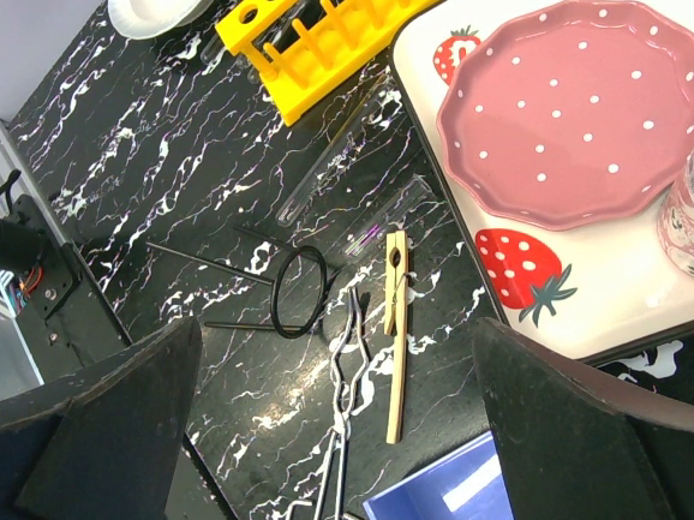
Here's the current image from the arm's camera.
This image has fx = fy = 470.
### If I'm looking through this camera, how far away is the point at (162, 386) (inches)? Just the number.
4.5

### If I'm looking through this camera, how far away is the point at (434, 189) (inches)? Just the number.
16.7

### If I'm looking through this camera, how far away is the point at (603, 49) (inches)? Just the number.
15.0

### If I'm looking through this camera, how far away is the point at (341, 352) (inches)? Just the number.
16.6

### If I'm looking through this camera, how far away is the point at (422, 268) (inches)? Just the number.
16.2

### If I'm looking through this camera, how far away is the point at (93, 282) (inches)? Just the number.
22.5

